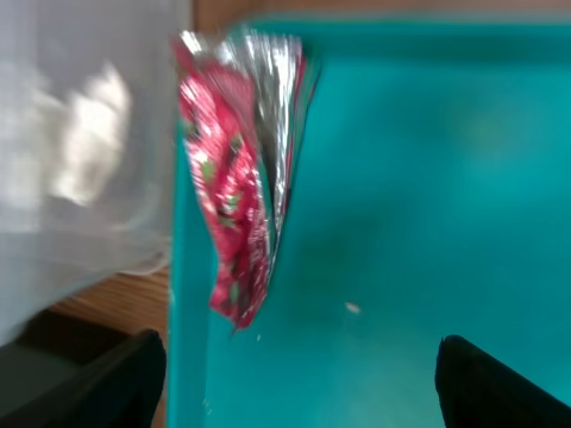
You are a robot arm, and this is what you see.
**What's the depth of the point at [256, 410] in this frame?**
Roughly 21.9 cm.

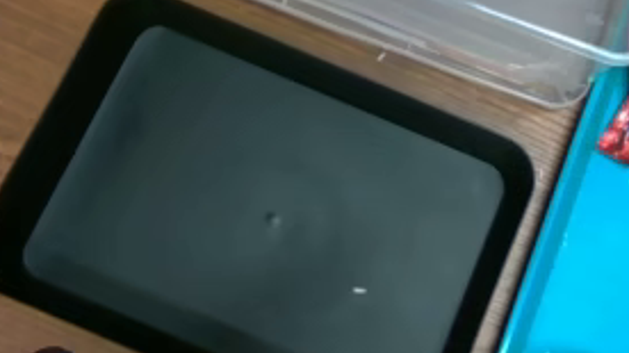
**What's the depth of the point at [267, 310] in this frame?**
Roughly 44.5 cm.

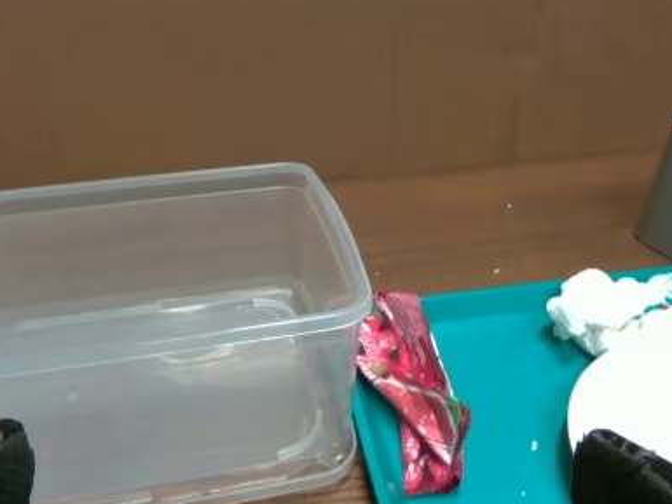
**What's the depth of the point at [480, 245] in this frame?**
Roughly 50.1 cm.

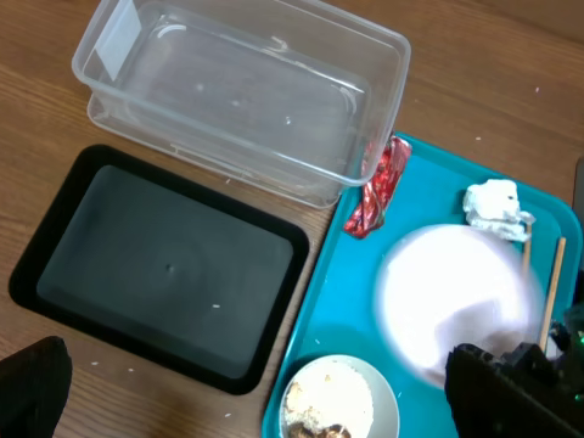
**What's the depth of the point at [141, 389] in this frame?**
Roughly 39.7 cm.

